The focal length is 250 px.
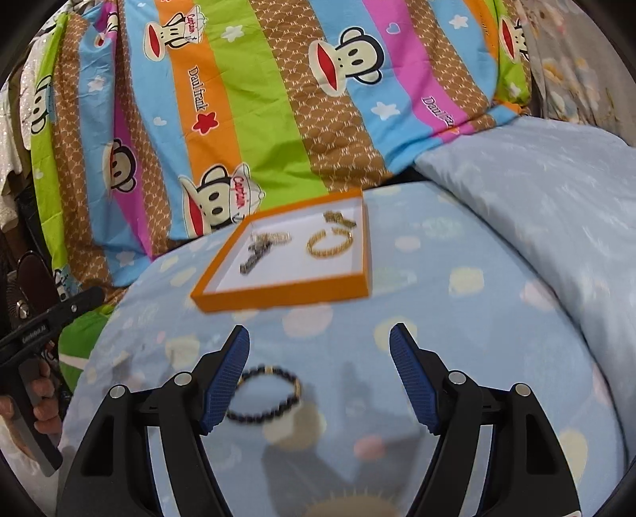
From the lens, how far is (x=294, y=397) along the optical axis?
0.543 ft

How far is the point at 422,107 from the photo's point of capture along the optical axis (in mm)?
463

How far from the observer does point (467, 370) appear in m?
0.141

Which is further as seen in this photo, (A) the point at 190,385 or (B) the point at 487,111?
(B) the point at 487,111

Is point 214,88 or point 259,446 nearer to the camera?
point 259,446

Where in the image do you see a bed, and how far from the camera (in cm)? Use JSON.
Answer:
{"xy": [457, 338], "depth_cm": 16.3}

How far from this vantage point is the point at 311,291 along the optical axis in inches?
9.08

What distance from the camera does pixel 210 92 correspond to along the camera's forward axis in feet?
1.547

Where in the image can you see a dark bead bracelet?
[264,396]

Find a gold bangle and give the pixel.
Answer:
(330,242)

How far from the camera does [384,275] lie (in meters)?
0.244

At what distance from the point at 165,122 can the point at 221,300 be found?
54.2cm

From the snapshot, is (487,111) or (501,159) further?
(487,111)

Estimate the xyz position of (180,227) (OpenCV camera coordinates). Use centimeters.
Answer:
(-35.3, -10.3, 54.9)

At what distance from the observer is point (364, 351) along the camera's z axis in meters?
0.184

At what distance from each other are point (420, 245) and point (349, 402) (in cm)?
18.6

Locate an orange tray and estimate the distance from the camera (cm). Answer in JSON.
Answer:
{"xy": [286, 292], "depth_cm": 23.6}

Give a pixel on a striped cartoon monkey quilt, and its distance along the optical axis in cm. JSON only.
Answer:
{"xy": [258, 111], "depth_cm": 48.9}

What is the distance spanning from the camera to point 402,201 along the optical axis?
0.354m

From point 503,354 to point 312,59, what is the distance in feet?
2.220

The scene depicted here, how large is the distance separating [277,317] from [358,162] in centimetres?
34.2

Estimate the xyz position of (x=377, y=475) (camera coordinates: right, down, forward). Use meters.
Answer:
(0.035, 0.126, 0.107)
